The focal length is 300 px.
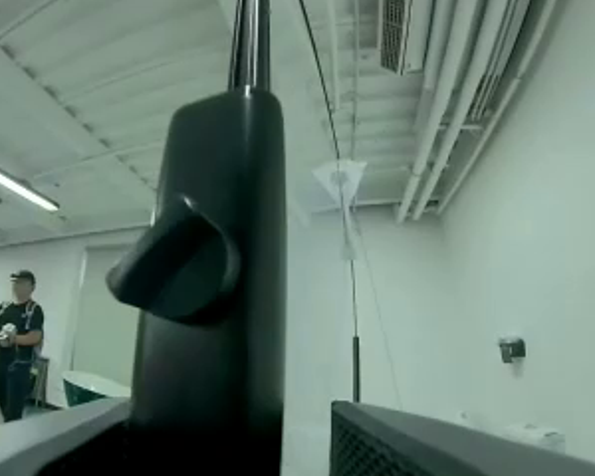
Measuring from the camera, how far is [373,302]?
298.2 centimetres

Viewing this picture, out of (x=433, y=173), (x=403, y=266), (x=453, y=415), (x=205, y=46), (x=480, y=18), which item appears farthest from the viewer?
(x=403, y=266)

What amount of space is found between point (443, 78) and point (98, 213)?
4.084 meters

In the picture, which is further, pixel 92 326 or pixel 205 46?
pixel 92 326

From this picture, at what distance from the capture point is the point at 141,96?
191.9 centimetres

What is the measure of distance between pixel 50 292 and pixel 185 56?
397.4 centimetres

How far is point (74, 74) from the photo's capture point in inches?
63.29

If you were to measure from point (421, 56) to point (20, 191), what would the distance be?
350.3cm

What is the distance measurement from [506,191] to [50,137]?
12.111ft

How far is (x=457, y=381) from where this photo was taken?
2562 mm

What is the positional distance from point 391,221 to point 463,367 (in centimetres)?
163.9

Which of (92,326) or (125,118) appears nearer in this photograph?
(125,118)

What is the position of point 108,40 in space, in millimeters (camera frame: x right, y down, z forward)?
(-1111, -1259, 1448)

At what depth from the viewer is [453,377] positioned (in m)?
2.585

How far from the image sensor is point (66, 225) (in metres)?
3.643

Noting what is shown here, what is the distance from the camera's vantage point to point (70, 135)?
1986 millimetres

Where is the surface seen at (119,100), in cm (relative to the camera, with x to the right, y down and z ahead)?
(-129.4, -107.2, 191.3)

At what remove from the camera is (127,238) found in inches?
146.95

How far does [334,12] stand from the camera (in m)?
1.442

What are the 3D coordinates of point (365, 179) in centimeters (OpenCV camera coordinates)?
(72.3, -61.4, 316.7)

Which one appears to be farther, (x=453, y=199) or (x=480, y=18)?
(x=453, y=199)

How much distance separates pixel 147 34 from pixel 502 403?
3351 millimetres

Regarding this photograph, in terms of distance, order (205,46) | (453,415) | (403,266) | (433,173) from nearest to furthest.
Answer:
(205,46) < (453,415) < (433,173) < (403,266)
